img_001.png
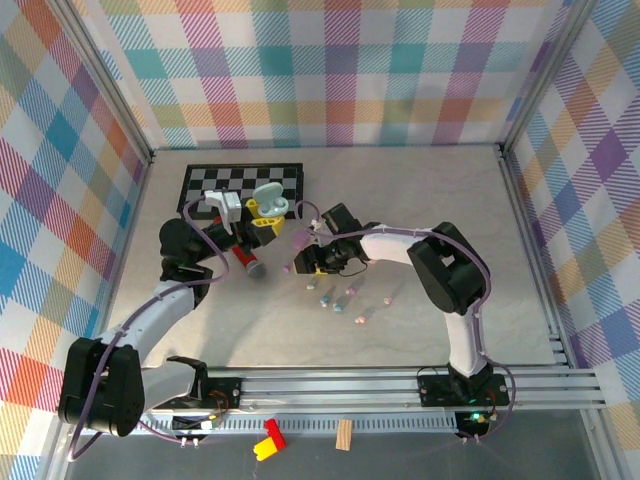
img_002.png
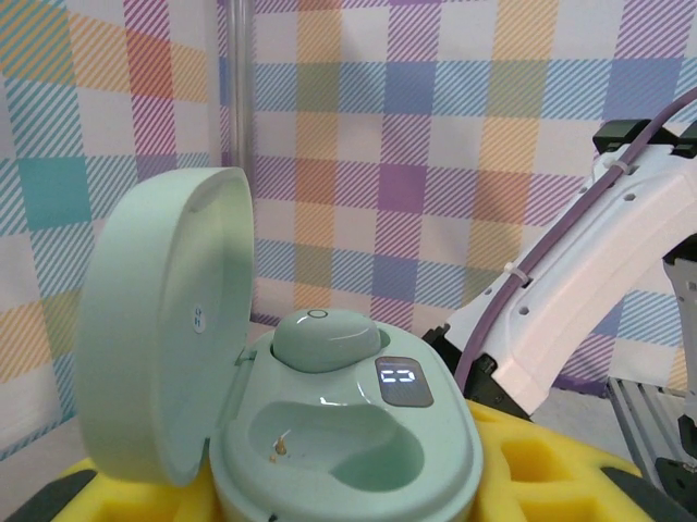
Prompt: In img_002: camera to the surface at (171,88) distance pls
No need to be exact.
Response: That's 70 centimeters.

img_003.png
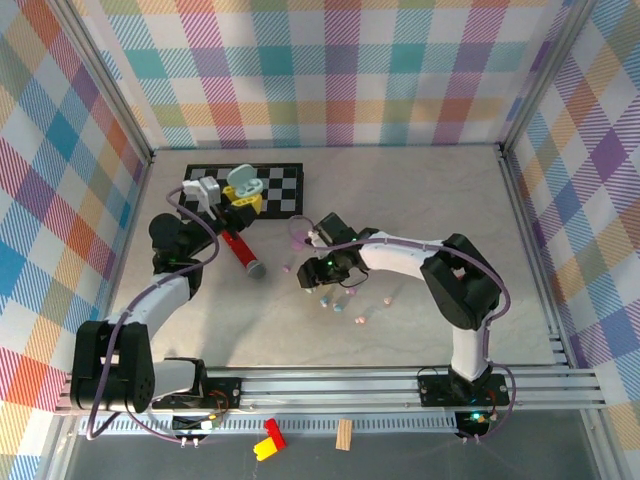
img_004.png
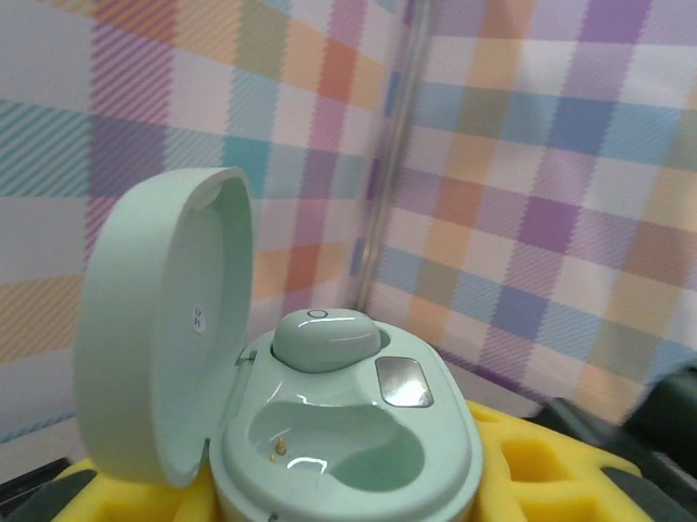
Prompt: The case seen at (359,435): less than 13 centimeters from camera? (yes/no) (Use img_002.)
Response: yes

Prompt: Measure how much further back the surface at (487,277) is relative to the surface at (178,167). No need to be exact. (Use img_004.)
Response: Estimated 31 centimeters.

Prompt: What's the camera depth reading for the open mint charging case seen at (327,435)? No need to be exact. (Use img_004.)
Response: I'd say 6 centimeters.

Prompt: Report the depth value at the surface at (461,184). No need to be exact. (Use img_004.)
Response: 86 centimeters or so.

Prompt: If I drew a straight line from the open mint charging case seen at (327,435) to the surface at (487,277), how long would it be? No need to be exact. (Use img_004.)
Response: 84 centimeters

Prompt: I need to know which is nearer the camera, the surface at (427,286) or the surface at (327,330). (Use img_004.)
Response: The surface at (327,330).

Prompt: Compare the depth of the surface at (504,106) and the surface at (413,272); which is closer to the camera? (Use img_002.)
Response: Going with the surface at (504,106).

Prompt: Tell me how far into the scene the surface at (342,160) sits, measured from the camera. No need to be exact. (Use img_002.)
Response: It's 83 centimeters away.

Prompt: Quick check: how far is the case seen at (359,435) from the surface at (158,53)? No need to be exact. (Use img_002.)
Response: About 75 centimeters.

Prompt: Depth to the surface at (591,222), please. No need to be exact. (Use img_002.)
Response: Estimated at 26 centimeters.

